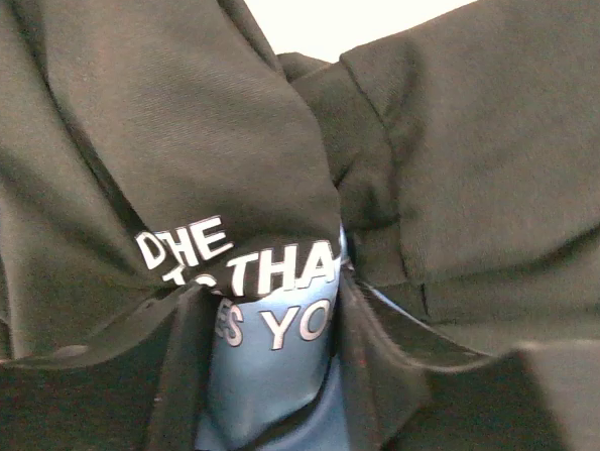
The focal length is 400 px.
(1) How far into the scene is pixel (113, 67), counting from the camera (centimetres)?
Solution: about 10.7 centimeters
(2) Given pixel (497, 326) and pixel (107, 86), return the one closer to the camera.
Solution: pixel (107, 86)
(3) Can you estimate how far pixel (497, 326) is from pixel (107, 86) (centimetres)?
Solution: about 15.9 centimeters
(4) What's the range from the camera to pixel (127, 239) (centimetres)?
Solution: about 12.7 centimeters
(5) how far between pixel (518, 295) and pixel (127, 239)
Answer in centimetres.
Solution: about 14.7 centimeters
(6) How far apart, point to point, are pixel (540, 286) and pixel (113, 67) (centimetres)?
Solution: about 16.9 centimeters
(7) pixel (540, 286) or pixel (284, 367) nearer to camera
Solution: pixel (284, 367)
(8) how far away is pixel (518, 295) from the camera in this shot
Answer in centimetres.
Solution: about 15.6 centimeters
